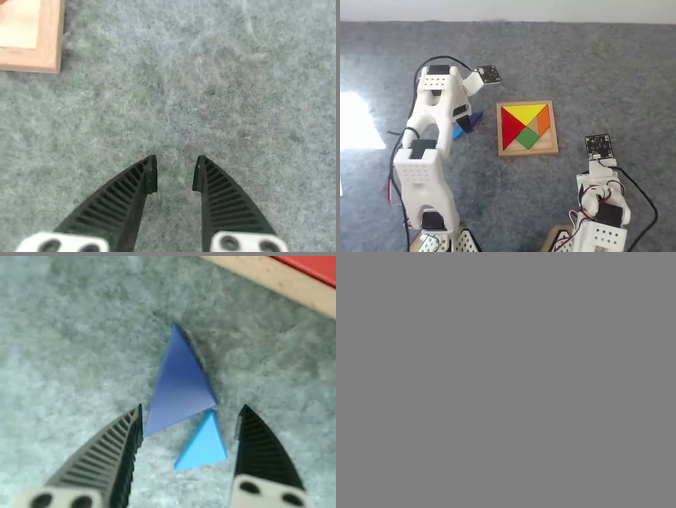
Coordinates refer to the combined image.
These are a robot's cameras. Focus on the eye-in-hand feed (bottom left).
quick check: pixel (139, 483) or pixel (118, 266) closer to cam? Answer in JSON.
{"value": "pixel (118, 266)"}
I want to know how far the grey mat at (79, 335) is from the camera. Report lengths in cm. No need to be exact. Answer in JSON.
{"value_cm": 13}
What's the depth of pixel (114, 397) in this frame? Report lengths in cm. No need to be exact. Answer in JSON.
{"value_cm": 14}
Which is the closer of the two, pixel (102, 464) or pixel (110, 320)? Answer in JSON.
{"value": "pixel (102, 464)"}
